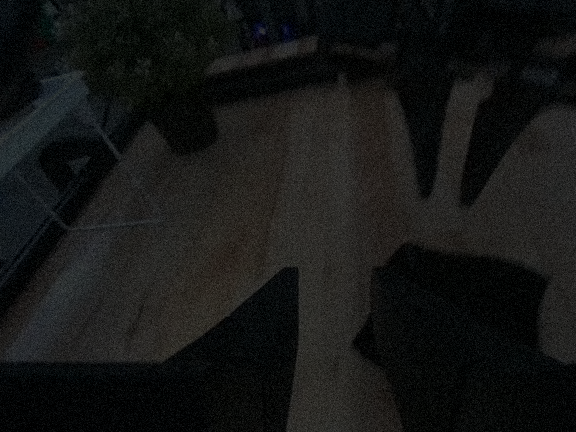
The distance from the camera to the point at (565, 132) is 32.5cm.
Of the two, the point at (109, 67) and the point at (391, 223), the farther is the point at (109, 67).
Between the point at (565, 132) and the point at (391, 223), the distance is 17.7cm.
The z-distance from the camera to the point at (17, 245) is 40.6cm.
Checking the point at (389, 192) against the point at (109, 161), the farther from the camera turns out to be the point at (109, 161).
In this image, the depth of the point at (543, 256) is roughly 24.7cm.
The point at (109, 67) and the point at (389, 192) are 27.3cm apart.
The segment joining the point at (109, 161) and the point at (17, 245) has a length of 15.3cm.
